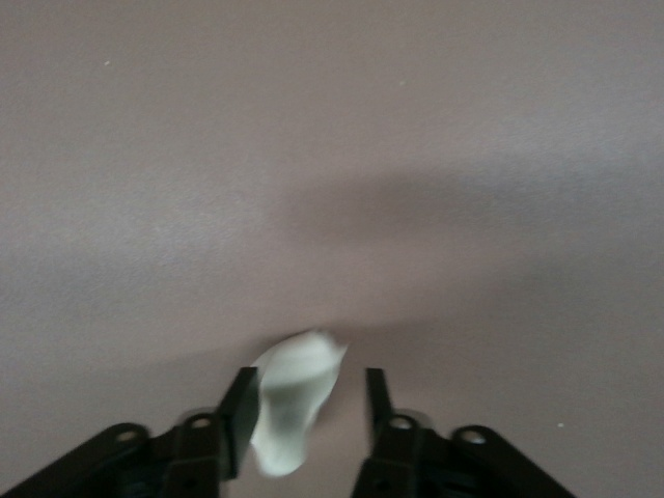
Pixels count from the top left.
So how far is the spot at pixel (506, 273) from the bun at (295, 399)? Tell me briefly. 11.7 cm or so.
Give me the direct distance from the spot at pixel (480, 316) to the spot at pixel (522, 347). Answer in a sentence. It's about 2.7 cm.
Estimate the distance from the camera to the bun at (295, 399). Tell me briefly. Depth: 18.0 cm.
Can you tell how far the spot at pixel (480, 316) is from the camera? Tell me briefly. Estimated at 19.7 cm.
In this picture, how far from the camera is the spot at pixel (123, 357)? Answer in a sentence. It's roughly 19.4 cm from the lens.
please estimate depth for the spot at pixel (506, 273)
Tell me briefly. Maybe 19.6 cm.
